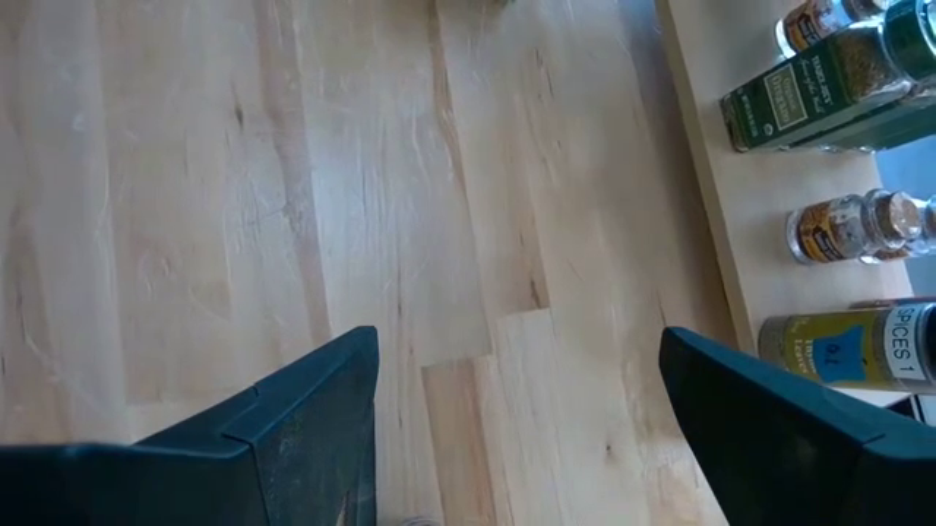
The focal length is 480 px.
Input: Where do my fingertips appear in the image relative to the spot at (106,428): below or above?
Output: above
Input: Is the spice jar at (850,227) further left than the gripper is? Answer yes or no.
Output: no
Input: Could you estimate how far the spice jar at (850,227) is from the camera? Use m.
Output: 0.293
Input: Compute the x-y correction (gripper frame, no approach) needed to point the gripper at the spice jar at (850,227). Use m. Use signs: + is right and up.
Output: 0.223, -0.026
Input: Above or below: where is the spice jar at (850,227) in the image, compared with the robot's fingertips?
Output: above
